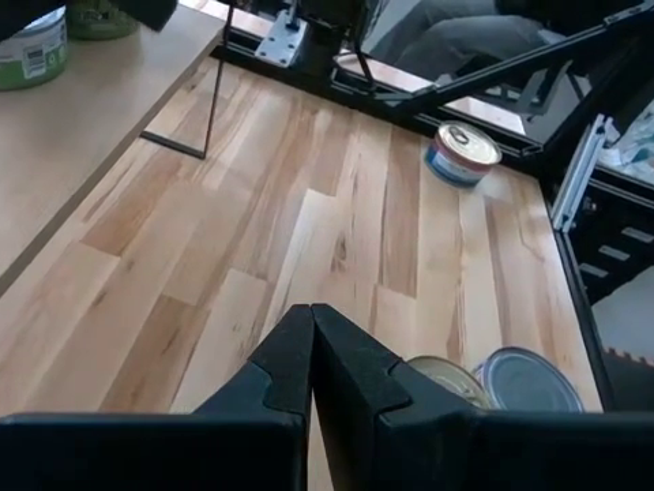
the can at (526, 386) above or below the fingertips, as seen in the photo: below
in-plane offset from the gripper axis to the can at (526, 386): 0.192 meters to the right and 0.168 meters down
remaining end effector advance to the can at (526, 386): 0.197 meters
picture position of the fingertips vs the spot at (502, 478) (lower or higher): higher
